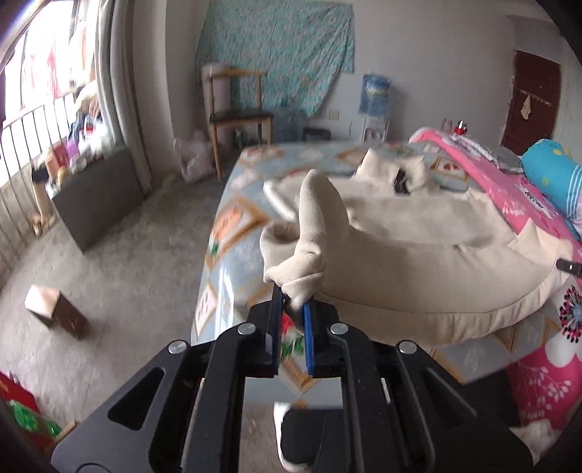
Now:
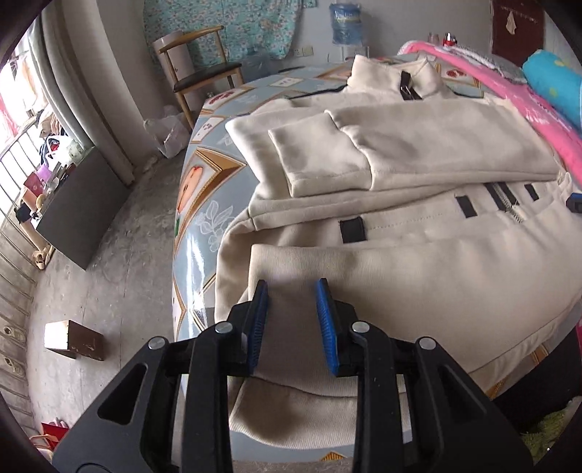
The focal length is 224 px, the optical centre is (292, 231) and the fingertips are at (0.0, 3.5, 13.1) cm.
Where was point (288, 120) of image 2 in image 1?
[309, 196]
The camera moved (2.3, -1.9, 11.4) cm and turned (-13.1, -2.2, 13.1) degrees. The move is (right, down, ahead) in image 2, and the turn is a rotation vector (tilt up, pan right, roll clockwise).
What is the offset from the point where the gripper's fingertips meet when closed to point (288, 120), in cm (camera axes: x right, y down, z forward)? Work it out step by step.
In image 1: (309, 196)
Lens distortion: too large to triangulate
Depth ≈ 24.2 cm
Right of the camera ≈ -0.4 cm
Down from the camera ≈ -13.1 cm
From the fingertips = (right, down, depth) - fingertips = (-0.4, -13.1, 24.2) - (0.0, 3.5, 13.1) = (-0.4, -16.6, 11.1) cm
Between the fingers? no
